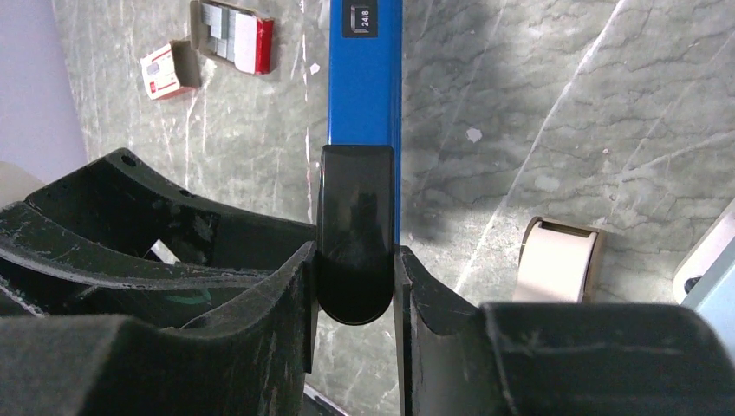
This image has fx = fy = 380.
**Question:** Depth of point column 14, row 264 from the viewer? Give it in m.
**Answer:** 0.123 metres

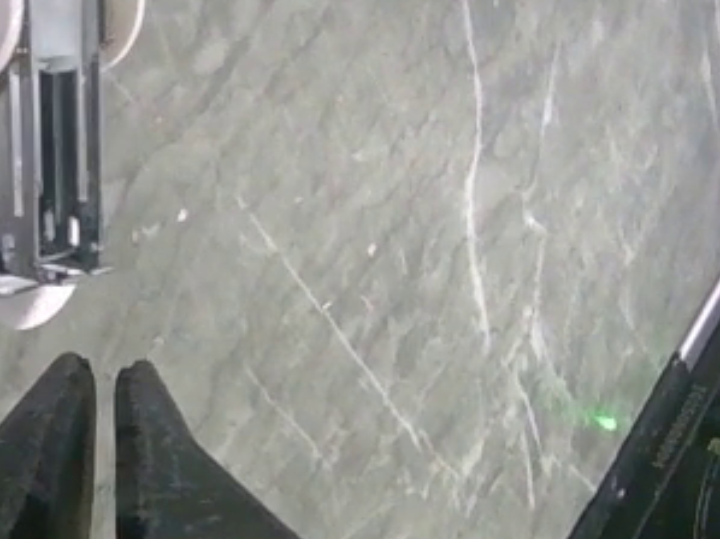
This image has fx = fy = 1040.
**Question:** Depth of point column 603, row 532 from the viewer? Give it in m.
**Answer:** 0.339 metres

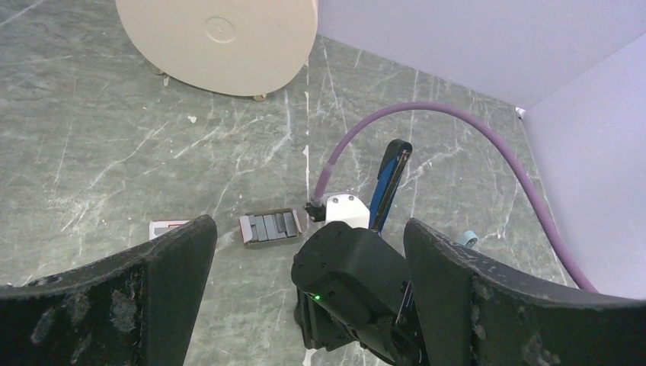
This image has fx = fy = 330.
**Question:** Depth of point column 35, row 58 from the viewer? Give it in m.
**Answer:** 0.422 metres

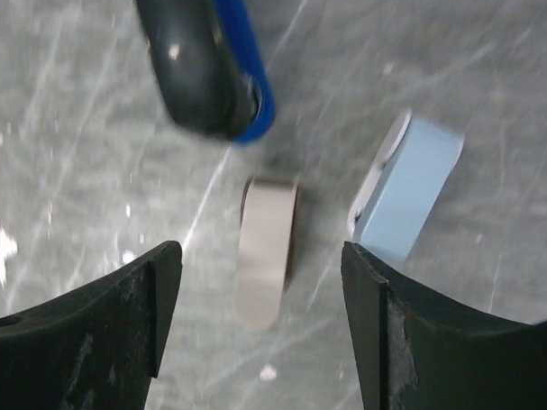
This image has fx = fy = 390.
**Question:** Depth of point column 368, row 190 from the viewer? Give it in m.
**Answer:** 0.190 metres

